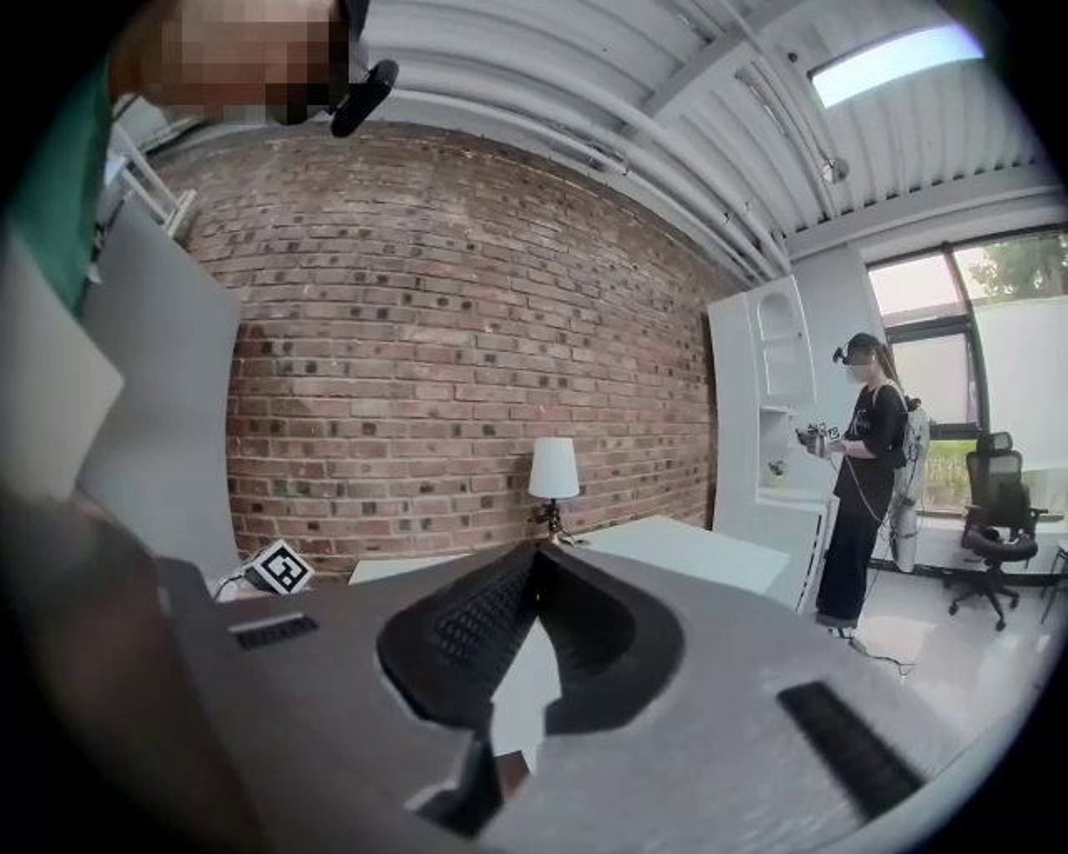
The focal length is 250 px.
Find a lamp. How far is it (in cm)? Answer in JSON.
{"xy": [554, 472], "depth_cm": 71.9}
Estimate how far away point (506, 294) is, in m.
0.840
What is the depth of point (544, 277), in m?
0.908
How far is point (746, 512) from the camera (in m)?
1.071
